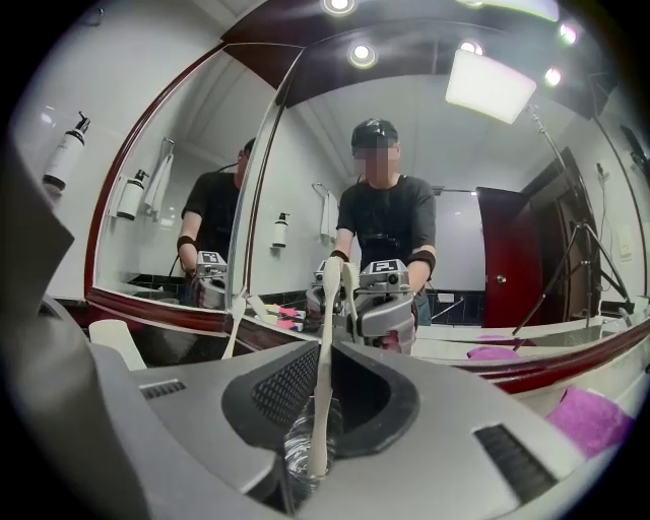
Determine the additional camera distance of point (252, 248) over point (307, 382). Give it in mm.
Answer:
498 millimeters
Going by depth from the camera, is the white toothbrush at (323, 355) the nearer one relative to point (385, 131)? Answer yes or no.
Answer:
yes
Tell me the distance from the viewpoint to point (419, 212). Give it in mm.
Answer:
532 millimeters
